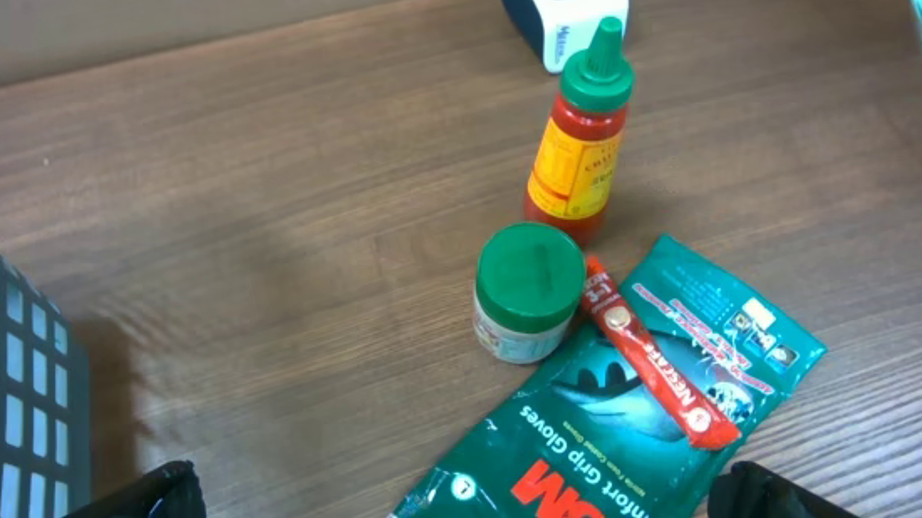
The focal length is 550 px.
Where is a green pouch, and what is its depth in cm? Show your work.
Position in the image: (549, 512)
Edges: (540, 369), (689, 517)
Size in pixels = sqrt((689 - 540)**2 + (517 - 369)**2) = 210 px
Actual size ~ 12.8 cm
Depth = focal length * actual size / size in pixels = 550 * 12.8 / 210 = 33.5 cm
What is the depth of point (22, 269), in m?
0.423
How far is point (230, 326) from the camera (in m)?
0.401
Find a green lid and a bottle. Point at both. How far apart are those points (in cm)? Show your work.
Green lid: at (528, 277), depth ~ 32.5 cm
Bottle: at (567, 196), depth ~ 36.8 cm
Difference in the image plane ~ 6.4 cm
Depth difference = 36.8 - 32.5 = 4.3 cm
Straight-line distance = sqrt(difference in the image plane**2 + depth difference**2) = sqrt(6.4**2 + 4.3**2) = 7.7 cm
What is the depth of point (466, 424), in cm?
36.8
